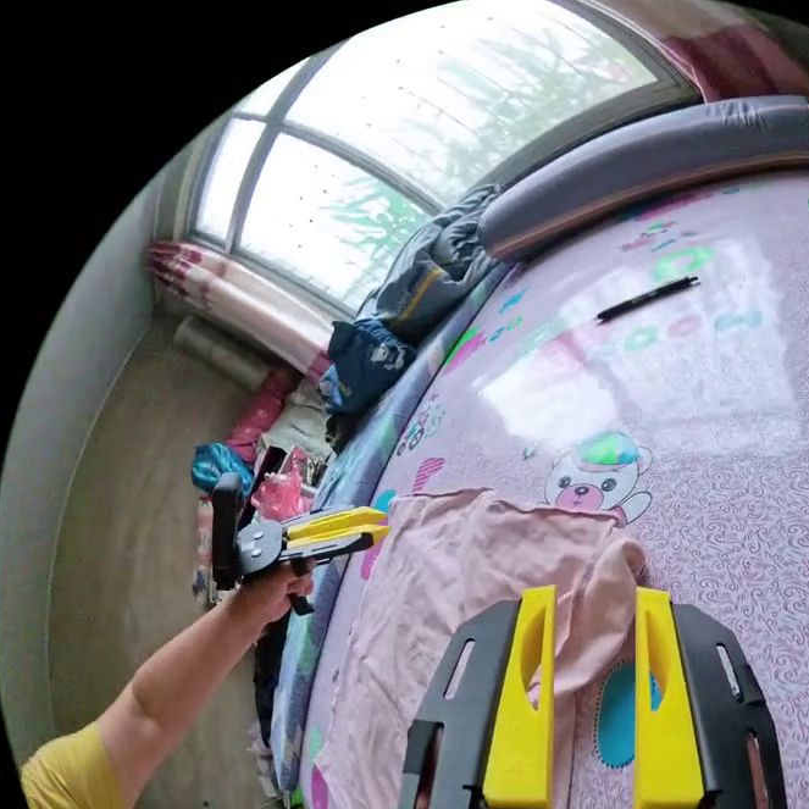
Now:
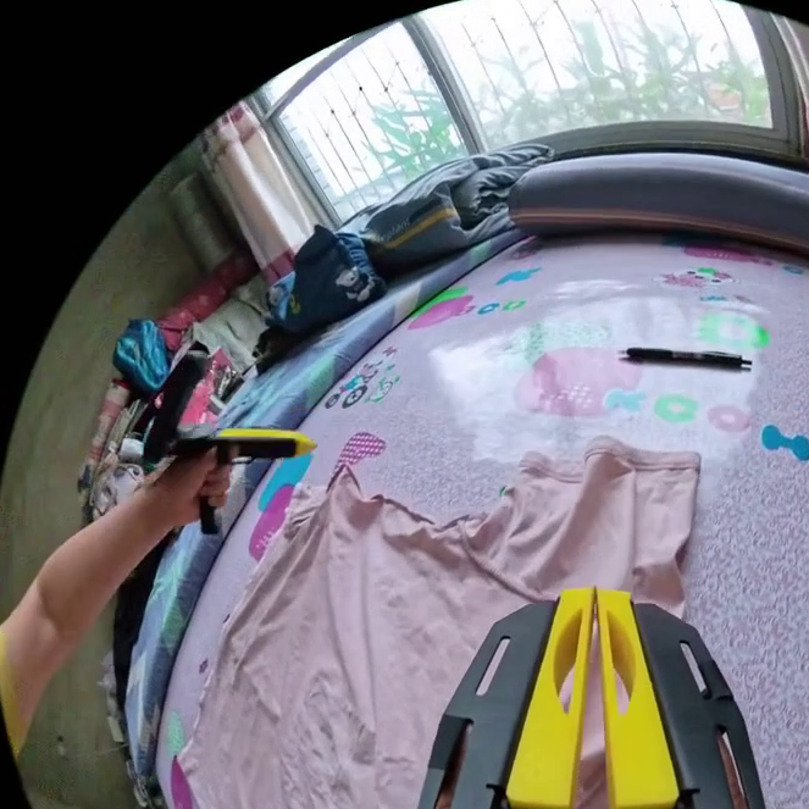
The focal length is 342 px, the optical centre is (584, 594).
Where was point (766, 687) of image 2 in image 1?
[758, 511]
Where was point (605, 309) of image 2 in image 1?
[581, 294]
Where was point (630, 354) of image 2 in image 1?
[601, 317]
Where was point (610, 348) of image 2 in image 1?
[587, 320]
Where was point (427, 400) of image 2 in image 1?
[468, 417]
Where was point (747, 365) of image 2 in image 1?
[695, 280]
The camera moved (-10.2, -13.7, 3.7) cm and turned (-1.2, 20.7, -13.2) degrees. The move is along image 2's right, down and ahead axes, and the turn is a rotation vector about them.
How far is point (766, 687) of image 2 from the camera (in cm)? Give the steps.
Same point in image 1: (758, 511)
Lens distortion: too large to triangulate
Depth by eye ≈ 27.3 cm
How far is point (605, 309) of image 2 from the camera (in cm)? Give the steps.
Same point in image 1: (581, 294)
Lens distortion: too large to triangulate
Depth by eye ≈ 52.8 cm
